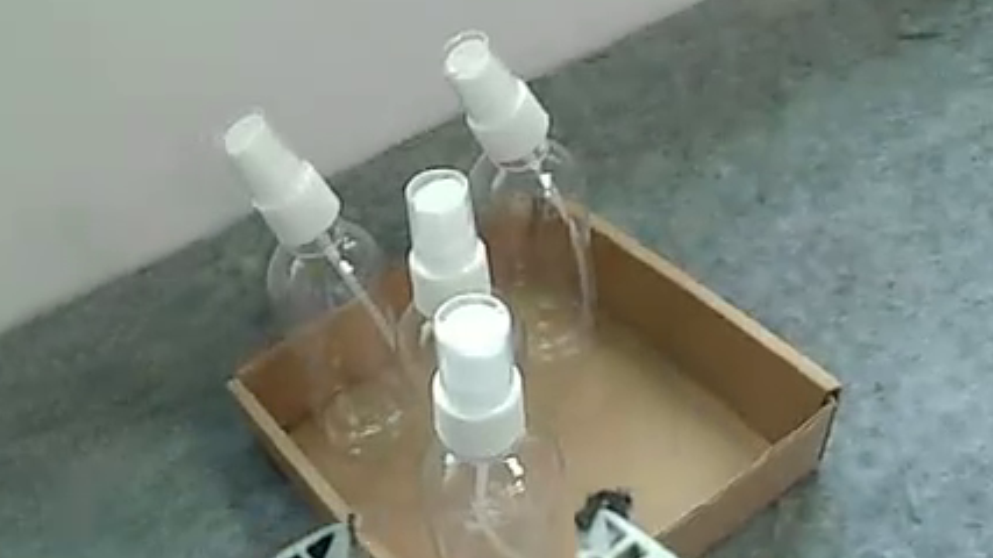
**Question:** Would you mind estimating how wide the white cap at pixel (298, 201) is (cm)? Answer in a sentence.
**Answer:** I'd put it at 1.9 centimetres.

**Question:** I'm curious how long the white cap at pixel (298, 201) is. Give it in cm. Tell me briefly.
**Answer:** Roughly 4.3 centimetres at its longest.

**Question:** From the camera's point of view, which is nearer: the cardboard box at pixel (691, 410) or the white cap at pixel (298, 201)? Answer in a sentence.
**Answer:** The white cap is in front.

**Question:** Depth to the bottle at pixel (324, 277), please. Give it in cm. Tell me briefly.
**Answer:** Approximately 35.3 centimetres.

